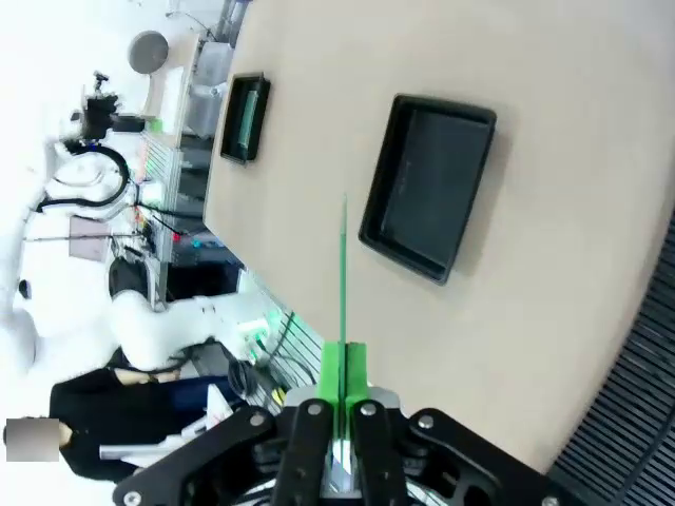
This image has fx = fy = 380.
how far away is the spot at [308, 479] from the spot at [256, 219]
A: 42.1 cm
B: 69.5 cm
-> B
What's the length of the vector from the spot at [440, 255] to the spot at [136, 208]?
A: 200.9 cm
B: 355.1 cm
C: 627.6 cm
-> A
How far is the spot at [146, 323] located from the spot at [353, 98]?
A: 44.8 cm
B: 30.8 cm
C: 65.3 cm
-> C
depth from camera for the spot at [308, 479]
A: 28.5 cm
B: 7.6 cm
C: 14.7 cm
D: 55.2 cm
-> B
